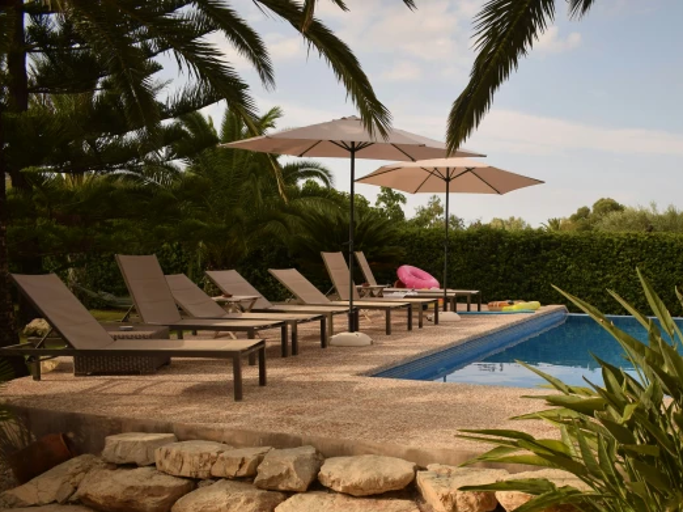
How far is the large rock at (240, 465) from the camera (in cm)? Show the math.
Edge pixels: (210, 475), (270, 447)
Real size ~ 37.0 cm
Size in the image = sqrt((270 - 210)**2 + (475 - 447)**2) = 66 px
Focal length ~ 810 px
Distance = focal length * real size / size in the image = 810 * 37.0 / 66 = 454.1 cm
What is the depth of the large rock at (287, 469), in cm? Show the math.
Edge pixels: (257, 468), (320, 468)
Real size ~ 34.6 cm
Size in the image = 320 - 257 = 63 px
Distance = focal length * real size / size in the image = 810 * 34.6 / 63 = 444.9 cm
